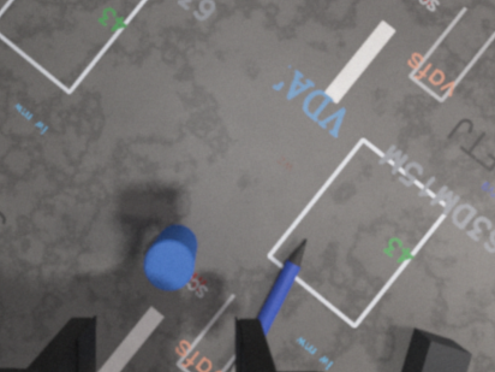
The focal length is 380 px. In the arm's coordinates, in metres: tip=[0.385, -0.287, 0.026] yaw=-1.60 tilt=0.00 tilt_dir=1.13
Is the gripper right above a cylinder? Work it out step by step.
Cylinder: pixel (171, 258)
Where the gripper would land: (182, 277)
Offset right in the picture ≈ -0.007 m
Offset up in the picture ≈ 0.012 m
Picture right, in the arm's axes = (cos(yaw), sin(yaw)) = (cos(-1.60), sin(-1.60)) = (-0.029, -1.000)
Picture up, in the arm's axes = (-sin(yaw), cos(yaw)) = (1.000, -0.029)
Move = offset right * picture right + offset up * picture up = -0.007 * (-0.029, -1.000) + 0.012 * (1.000, -0.029) = (0.012, 0.007) m
New position = tip + move = (0.385, -0.287) + (0.012, 0.007) = (0.397, -0.280) m
Length of the move = sqrt(0.012^2 + 0.007^2) = 0.014 m
Lined up (within 0.02 m)? 0.014 < 0.02, so yes
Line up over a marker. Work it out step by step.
Marker: pixel (279, 291)
Where the gripper would land: (182, 277)
Offset right in the picture ≈ 0.072 m
Offset up in the picture ≈ -0.027 m
Picture right, in the arm's axes = (cos(yaw), sin(yaw)) = (cos(-1.60), sin(-1.60)) = (-0.029, -1.000)
Picture up, in the arm's axes = (-sin(yaw), cos(yaw)) = (1.000, -0.029)
Move = offset right * picture right + offset up * picture up = 0.072 * (-0.029, -1.000) + (-0.027) * (1.000, -0.029) = (-0.029, -0.071) m
New position = tip + move = (0.385, -0.287) + (-0.029, -0.071) = (0.356, -0.358) m
Length of the move = sqrt((-0.029)^2 + (-0.071)^2) = 0.077 m
Already lined up (within 0.02 m)? 0.077 >= 0.02, so no
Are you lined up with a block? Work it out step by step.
Block: pixel (435, 359)
Where the gripper would land: (182, 277)
Offset right in the picture ≈ 0.185 m
Offset up in the picture ≈ -0.071 m
Picture right, in the arm's axes = (cos(yaw), sin(yaw)) = (cos(-1.60), sin(-1.60)) = (-0.029, -1.000)
Picture up, in the arm's axes = (-sin(yaw), cos(yaw)) = (1.000, -0.029)
Move = offset right * picture right + offset up * picture up = 0.185 * (-0.029, -1.000) + (-0.071) * (1.000, -0.029) = (-0.076, -0.183) m
New position = tip + move = (0.385, -0.287) + (-0.076, -0.183) = (0.309, -0.470) m
Length of the move = sqrt((-0.076)^2 + (-0.183)^2) = 0.198 m
Lined up (within 0.02 m)? 0.198 >= 0.02, so no
